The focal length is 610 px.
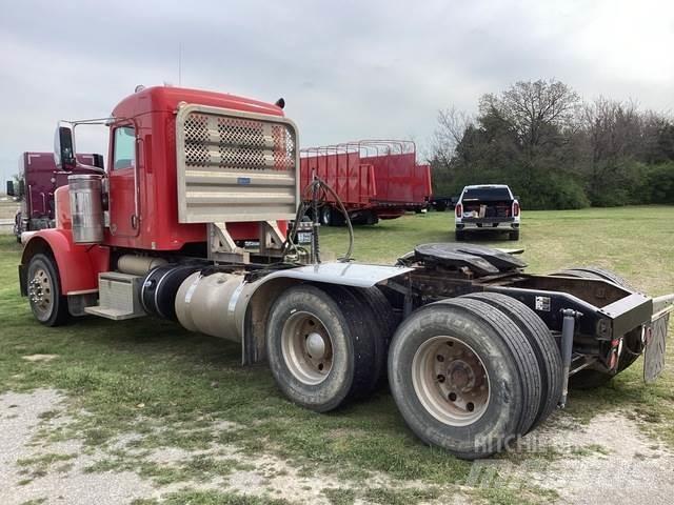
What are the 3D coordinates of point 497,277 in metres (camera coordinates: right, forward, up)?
(1.29, 4.89, -0.20)

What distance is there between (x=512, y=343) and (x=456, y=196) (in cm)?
3863

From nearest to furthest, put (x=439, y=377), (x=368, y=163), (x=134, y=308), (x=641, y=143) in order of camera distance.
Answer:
(x=439, y=377) < (x=134, y=308) < (x=368, y=163) < (x=641, y=143)

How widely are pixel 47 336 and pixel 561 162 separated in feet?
138

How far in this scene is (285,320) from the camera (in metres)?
4.79

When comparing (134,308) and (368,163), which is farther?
(368,163)

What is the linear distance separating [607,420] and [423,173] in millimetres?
17239

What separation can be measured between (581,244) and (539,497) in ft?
44.1

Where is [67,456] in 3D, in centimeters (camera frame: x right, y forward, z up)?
(-170, 385, -129)

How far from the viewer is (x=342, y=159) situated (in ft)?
74.3

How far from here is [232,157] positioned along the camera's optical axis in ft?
21.7

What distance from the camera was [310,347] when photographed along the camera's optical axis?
4.70 m

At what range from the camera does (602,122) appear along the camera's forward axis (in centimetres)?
5456

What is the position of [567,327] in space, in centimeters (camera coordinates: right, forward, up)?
(139, 369, -46)

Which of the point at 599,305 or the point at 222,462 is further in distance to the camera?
the point at 599,305

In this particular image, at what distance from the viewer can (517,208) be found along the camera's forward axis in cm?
1731

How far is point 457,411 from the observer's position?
12.7ft

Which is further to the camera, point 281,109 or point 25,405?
point 281,109

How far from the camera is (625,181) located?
4588 centimetres

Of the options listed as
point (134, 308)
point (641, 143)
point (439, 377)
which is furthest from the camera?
point (641, 143)

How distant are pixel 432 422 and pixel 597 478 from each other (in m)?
0.98

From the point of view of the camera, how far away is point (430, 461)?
3.64 m

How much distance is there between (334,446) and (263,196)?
363 centimetres
